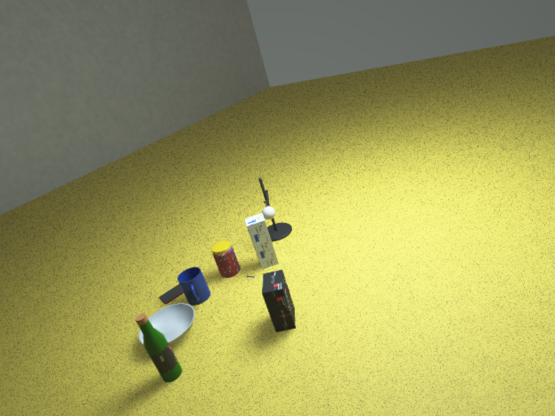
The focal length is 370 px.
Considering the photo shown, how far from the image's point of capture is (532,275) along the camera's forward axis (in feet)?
3.49

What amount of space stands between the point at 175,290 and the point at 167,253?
0.37 meters

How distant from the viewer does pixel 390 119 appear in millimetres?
2771

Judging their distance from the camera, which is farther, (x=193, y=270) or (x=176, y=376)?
(x=193, y=270)

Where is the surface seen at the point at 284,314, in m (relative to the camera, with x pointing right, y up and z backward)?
(0.021, -0.323, -1.108)

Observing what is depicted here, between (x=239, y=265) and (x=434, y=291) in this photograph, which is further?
(x=239, y=265)

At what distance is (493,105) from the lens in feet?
8.00

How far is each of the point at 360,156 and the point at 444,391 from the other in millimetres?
1619

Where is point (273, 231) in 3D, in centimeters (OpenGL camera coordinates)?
(-2.1, -10.7, -169.1)

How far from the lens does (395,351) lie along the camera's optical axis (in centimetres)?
96.3

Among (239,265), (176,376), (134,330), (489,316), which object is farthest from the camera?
(239,265)

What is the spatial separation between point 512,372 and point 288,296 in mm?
596

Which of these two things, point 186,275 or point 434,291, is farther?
point 186,275

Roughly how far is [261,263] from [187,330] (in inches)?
15.18

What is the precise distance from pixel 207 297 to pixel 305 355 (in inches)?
19.64

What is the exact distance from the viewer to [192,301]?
1366 mm

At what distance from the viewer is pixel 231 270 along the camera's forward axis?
145.6 cm

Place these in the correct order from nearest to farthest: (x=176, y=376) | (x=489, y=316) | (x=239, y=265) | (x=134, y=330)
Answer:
(x=489, y=316) < (x=176, y=376) < (x=134, y=330) < (x=239, y=265)

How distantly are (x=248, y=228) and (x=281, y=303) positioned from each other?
1.243 ft

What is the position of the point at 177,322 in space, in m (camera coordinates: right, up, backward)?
(-0.354, -0.408, -1.304)

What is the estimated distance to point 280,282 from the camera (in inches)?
43.03

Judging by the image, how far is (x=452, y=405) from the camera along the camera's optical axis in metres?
0.80

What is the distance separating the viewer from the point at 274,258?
1455 millimetres
